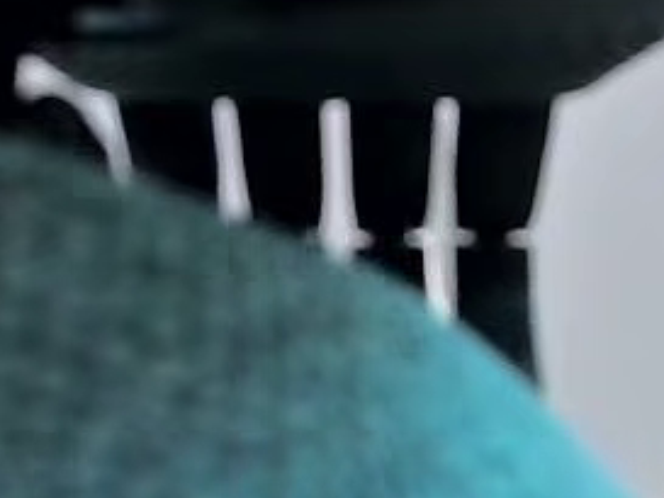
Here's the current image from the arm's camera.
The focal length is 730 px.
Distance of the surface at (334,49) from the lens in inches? 2.9 inches
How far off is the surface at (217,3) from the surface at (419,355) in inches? 1.4 inches
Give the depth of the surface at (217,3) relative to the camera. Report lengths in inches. 2.5 inches
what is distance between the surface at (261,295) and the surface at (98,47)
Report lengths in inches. 1.1 inches
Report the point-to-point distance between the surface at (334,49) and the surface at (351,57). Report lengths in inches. 0.1 inches
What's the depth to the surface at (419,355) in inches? 2.7 inches
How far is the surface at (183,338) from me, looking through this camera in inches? 2.4 inches
